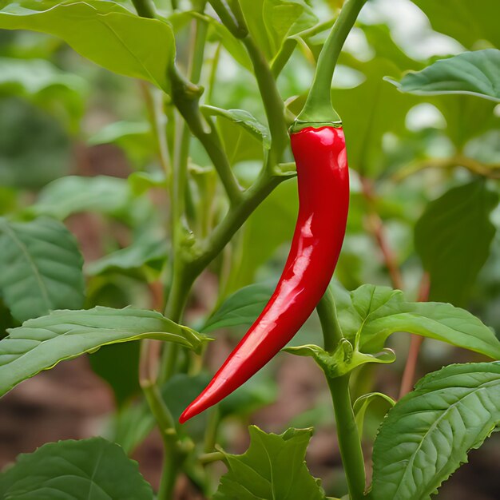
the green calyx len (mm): 16
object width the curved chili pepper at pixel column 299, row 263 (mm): 14
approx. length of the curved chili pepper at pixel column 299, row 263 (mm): 101
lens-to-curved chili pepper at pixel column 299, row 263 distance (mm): 316
